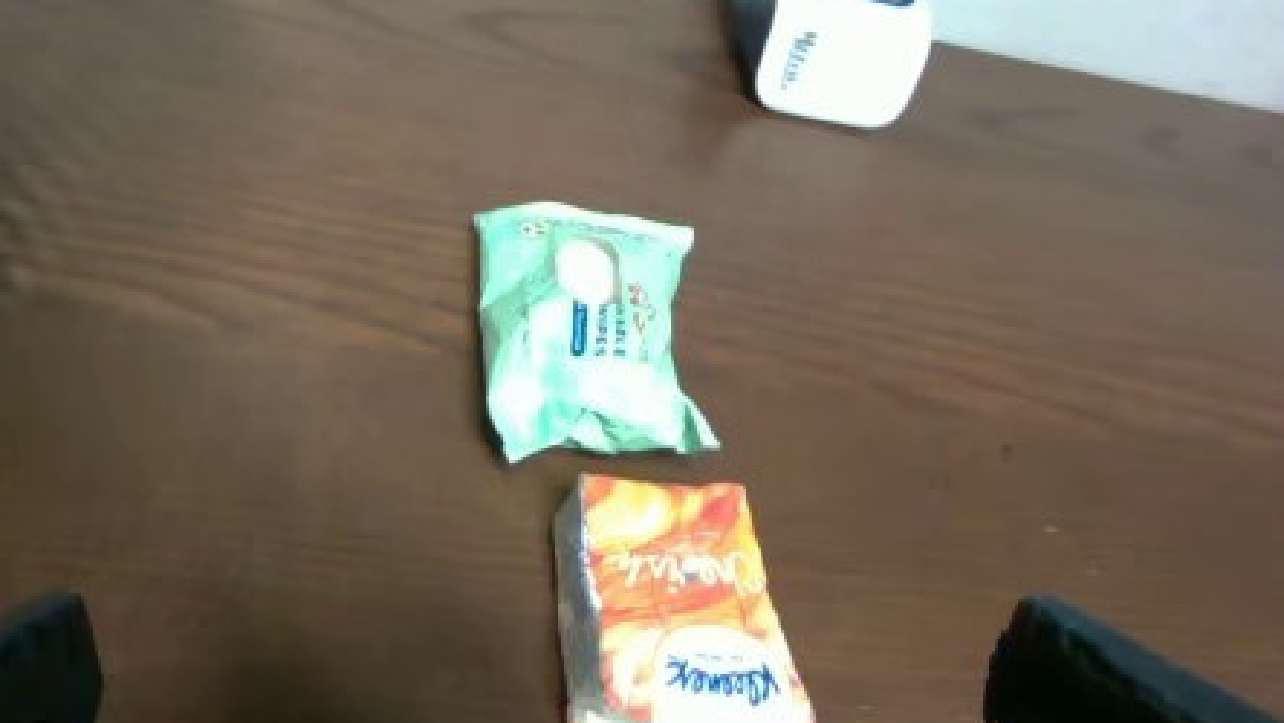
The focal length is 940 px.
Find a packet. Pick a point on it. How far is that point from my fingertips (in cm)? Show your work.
Where the fingertips would meet: at (529, 649), depth ~ 9.5 cm
Packet: at (579, 270), depth ~ 31.6 cm
Forward = object depth - fingertip depth = 31.6 - 9.5 = 22.1 cm
Right of the fingertips ~ 1.5 cm
Down from the fingertips ~ -4.9 cm
Straight-line distance = sqrt(forward**2 + right**2 + down**2) = sqrt(22.1**2 + 1.5**2 + (-4.9)**2) = 22.7 cm
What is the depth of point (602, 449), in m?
0.298
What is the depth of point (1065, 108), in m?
0.609
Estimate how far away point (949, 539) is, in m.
0.316
